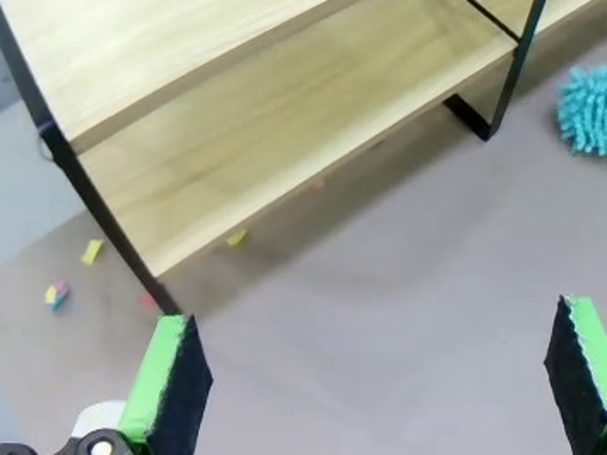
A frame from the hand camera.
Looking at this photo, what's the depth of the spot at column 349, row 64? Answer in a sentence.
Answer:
I'd say 54.7 cm.
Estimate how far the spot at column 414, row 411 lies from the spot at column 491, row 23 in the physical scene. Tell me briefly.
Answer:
Roughly 38.5 cm in a straight line.
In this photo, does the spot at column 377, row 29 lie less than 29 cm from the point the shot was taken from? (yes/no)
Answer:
no
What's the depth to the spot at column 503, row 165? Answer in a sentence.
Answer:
The spot at column 503, row 165 sits about 68.0 cm away.
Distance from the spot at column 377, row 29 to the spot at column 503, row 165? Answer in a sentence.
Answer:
It's about 22.9 cm.
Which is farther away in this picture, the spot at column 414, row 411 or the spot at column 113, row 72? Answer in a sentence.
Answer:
The farther one is the spot at column 414, row 411.
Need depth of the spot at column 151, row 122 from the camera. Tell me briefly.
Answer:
Roughly 52.9 cm.
